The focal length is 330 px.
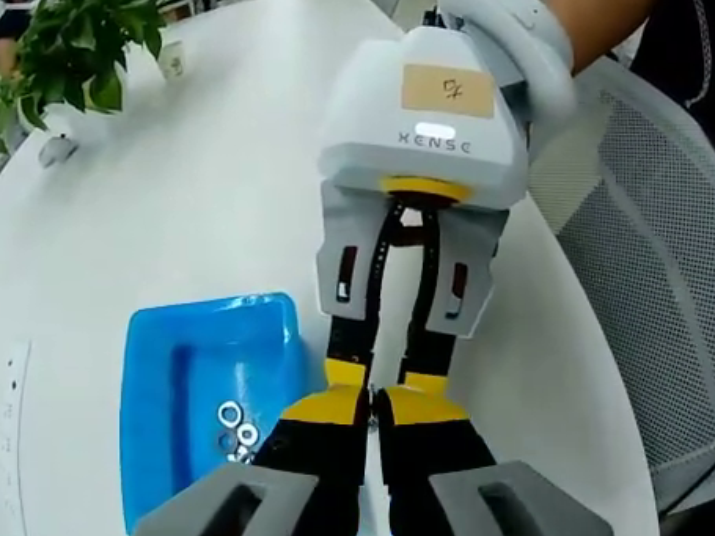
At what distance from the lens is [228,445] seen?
0.19 metres

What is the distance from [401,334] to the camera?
0.23 m

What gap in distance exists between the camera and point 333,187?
0.14 meters

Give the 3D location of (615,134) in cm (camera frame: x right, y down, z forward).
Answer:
(25.5, -12.5, 23.4)

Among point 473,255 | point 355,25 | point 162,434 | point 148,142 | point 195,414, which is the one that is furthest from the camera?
point 355,25

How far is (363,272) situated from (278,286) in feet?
0.42

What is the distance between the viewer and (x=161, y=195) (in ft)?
1.10

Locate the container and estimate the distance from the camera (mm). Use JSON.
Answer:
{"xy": [200, 362], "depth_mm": 224}

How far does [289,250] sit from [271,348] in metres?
0.09

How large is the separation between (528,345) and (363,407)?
0.17 metres

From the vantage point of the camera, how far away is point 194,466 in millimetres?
179

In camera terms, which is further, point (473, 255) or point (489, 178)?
point (473, 255)

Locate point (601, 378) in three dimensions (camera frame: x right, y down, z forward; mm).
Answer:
(184, 90, 194)

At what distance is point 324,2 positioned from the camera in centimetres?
88.5

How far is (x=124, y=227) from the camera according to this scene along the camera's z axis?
0.31 meters

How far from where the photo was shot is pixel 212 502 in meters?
0.05

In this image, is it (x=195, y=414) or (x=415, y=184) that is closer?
(x=415, y=184)

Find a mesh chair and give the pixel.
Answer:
(679, 268)

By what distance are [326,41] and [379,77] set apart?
0.68 metres
